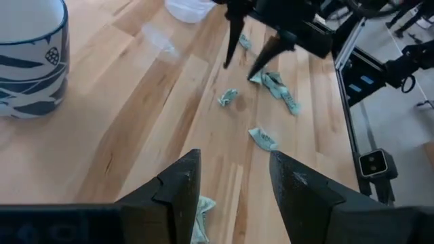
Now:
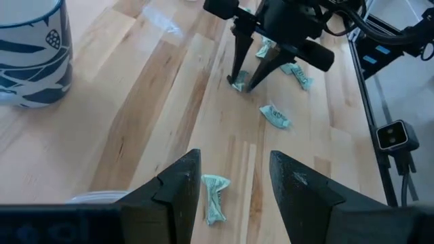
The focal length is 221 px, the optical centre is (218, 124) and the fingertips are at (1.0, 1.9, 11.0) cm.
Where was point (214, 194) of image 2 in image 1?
[199, 215]
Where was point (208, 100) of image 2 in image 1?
[199, 120]
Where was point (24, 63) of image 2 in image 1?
[21, 77]
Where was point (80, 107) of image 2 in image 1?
[71, 120]
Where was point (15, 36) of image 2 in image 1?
[15, 53]
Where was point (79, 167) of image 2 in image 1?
[63, 182]
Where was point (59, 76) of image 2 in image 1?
[53, 90]
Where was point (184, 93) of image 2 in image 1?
[176, 111]
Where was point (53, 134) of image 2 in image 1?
[41, 146]
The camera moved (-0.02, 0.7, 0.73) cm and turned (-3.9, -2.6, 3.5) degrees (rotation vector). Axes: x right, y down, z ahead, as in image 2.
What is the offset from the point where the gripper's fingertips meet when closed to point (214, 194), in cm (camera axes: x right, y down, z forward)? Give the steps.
Same point in image 1: (199, 215)
Lens distortion: small
With the camera's turn undone = (199, 215) rotated by (3.9, 2.6, -3.5) degrees = (214, 198)
Shift in y = 198 − 194 = 4 px, too small to triangulate
Depth ≈ 23.7 cm
Right of the camera = (x − centre x) × depth ÷ focal length = (214 − 218) × 23.7 ÷ 221 = -0.4 cm
Down from the camera = (y − centre y) × depth ÷ focal length = (194 − 124) × 23.7 ÷ 221 = 7.5 cm
Offset = (right, down, depth) − fingertips = (-0.4, 7.5, 23.7) − (1.0, 1.9, 11.0) = (-1.4, 5.6, 12.7) cm
If I closed now, would that point be between the fingertips? no
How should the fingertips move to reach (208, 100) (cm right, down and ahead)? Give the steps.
Same point in image 1: (199, 120)
Lens distortion: small
With the camera's turn undone = (199, 120) rotated by (3.9, 2.6, -3.5) degrees = (208, 106)
Shift in y = 106 − 100 = 6 px, too small to triangulate
Depth ≈ 30.5 cm
Right of the camera = (x − centre x) × depth ÷ focal length = (208 − 218) × 30.5 ÷ 221 = -1.4 cm
Down from the camera = (y − centre y) × depth ÷ focal length = (100 − 124) × 30.5 ÷ 221 = -3.3 cm
Offset = (right, down, depth) − fingertips = (-1.4, -3.3, 30.5) − (1.0, 1.9, 11.0) = (-2.4, -5.2, 19.5) cm
If I closed now, would that point be between the fingertips? no
